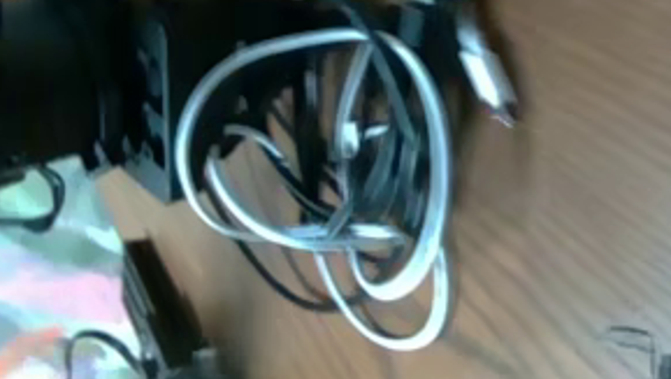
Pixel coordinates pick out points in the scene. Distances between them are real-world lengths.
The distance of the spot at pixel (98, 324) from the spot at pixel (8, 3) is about 38.5 inches.
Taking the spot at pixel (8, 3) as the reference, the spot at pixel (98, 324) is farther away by 36.0 inches.
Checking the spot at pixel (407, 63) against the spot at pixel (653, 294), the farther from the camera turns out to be the spot at pixel (407, 63).
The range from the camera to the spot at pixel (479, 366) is 9.9 inches.
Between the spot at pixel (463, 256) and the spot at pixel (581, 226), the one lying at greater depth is the spot at pixel (463, 256).
